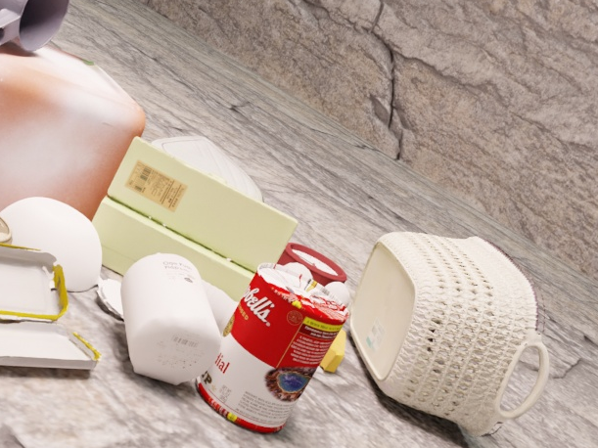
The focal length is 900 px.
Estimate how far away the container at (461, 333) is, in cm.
99.0
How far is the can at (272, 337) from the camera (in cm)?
76.3
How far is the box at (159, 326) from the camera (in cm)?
79.1
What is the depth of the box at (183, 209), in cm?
90.1
